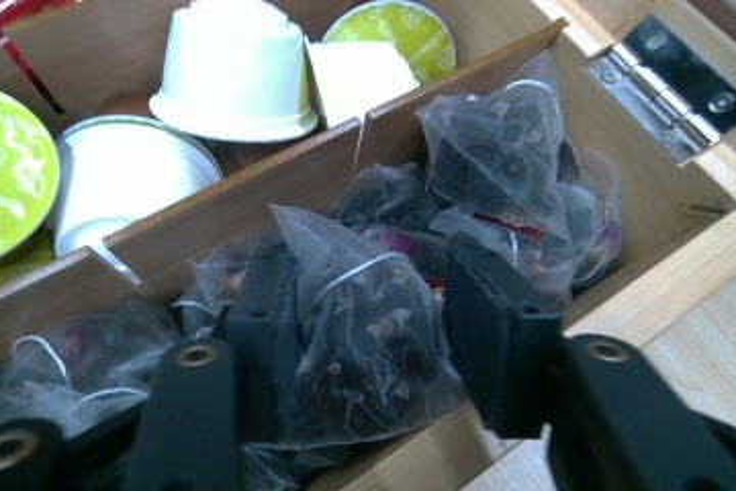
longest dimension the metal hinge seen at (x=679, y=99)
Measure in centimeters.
That's around 3.7 cm.
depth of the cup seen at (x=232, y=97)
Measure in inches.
The cup seen at (x=232, y=97) sits about 4.9 in away.
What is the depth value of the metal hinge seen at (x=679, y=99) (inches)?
Somewhere near 4.8 in.
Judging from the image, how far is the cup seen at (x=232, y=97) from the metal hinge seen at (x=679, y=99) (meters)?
~0.123 m
